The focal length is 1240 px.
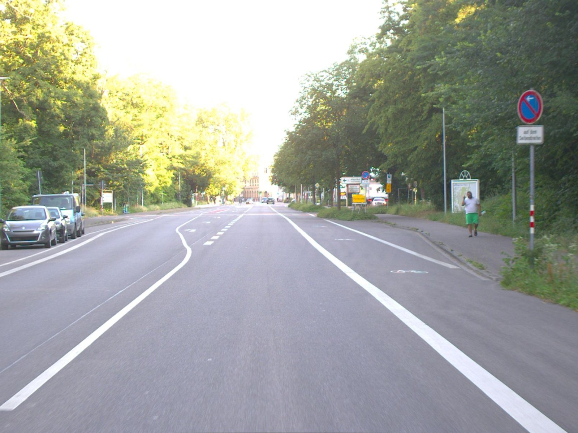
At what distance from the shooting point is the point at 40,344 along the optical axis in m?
13.2

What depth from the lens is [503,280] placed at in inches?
954

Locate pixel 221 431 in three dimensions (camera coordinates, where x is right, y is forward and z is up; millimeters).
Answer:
(-449, 8197, -1417)

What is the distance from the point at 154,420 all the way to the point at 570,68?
2710 centimetres

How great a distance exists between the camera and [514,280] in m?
22.5

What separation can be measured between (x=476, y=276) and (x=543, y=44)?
33.9ft

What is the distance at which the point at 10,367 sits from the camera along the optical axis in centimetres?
1134

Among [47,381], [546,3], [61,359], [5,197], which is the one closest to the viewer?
[47,381]

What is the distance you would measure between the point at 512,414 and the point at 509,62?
2918cm

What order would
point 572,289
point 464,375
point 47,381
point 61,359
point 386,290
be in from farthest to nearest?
point 386,290, point 572,289, point 61,359, point 464,375, point 47,381

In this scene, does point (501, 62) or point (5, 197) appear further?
point (5, 197)

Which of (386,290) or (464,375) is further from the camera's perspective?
(386,290)

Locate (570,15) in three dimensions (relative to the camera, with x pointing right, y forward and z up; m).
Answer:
(7.69, 33.92, 5.47)

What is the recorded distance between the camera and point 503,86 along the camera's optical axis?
3627 centimetres

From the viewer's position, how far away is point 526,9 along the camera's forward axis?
38513 millimetres

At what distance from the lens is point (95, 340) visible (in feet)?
43.9

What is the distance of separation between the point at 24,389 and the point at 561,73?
1062 inches

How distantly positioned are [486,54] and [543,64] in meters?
3.41

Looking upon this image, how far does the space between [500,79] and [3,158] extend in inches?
1457

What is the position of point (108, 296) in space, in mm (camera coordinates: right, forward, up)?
(-2894, 19775, -1280)

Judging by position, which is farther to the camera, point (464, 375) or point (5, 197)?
point (5, 197)

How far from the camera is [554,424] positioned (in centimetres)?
873

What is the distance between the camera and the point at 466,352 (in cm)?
1268
